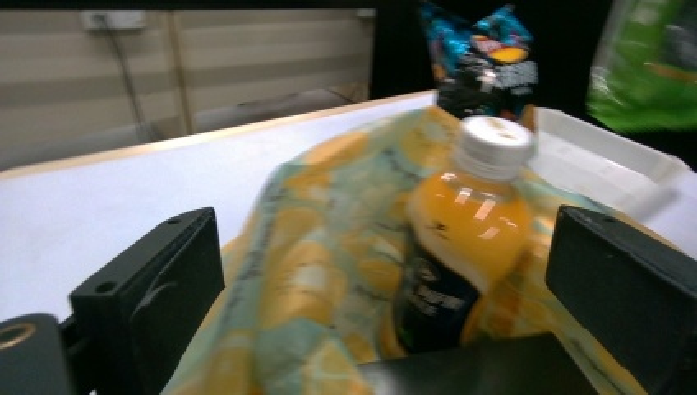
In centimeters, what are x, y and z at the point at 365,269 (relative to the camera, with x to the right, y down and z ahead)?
(1.3, 5.4, 27.0)

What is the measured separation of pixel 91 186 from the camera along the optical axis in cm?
35.9

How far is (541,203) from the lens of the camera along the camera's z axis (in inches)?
7.03

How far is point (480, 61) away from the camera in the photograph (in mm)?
362

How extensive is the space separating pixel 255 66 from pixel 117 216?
4.584 ft

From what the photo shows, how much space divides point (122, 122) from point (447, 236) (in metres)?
1.49

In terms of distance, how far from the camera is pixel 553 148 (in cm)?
53.4

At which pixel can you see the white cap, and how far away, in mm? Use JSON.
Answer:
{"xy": [495, 144], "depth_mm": 145}

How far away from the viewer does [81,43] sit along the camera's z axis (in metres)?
1.13

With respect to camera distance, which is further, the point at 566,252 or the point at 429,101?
the point at 429,101

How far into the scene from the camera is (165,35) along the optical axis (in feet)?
4.19

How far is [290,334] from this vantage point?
108 mm

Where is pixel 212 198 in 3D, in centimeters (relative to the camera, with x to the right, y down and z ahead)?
(-13.9, 0.0, 36.4)

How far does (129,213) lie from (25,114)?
1.18 m

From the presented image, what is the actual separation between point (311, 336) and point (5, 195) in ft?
1.27

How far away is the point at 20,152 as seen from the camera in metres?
1.18

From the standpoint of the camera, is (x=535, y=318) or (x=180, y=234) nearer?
(x=180, y=234)

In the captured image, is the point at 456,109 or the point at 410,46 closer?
the point at 456,109
